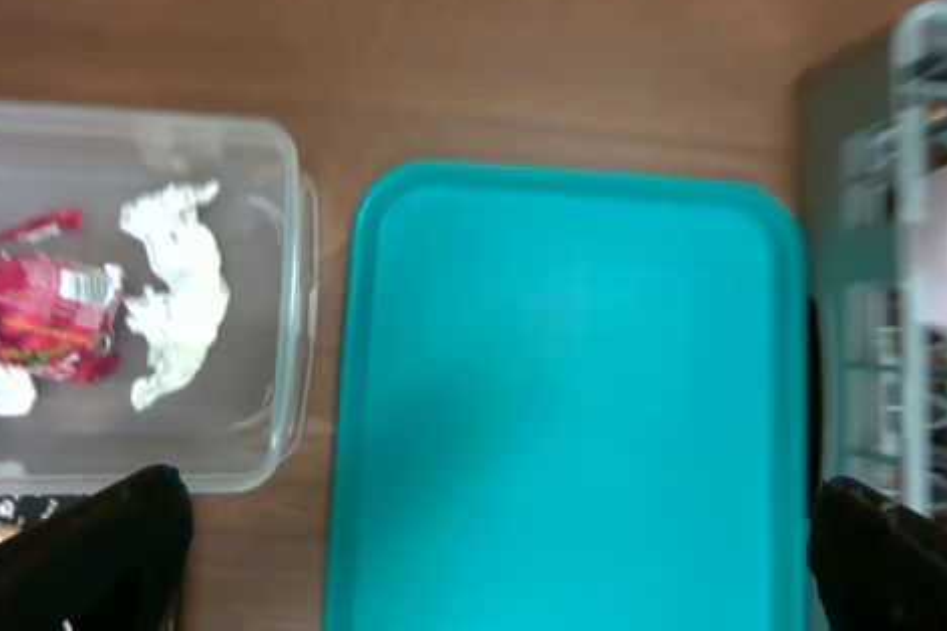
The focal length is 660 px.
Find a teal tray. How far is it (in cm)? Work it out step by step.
Position in the image: (570, 497)
Endpoints: (340, 397), (805, 397)
Size in pixels = 805 − 340 = 465 px
Actual size ≈ 30.8 cm
Depth = focal length × actual size ÷ size in pixels = 660 × 30.8 ÷ 465 = 43.7 cm
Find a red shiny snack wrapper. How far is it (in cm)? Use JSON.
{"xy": [29, 306], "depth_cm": 38.3}
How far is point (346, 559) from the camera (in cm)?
40.6
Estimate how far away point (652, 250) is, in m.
0.454
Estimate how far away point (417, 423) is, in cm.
42.4
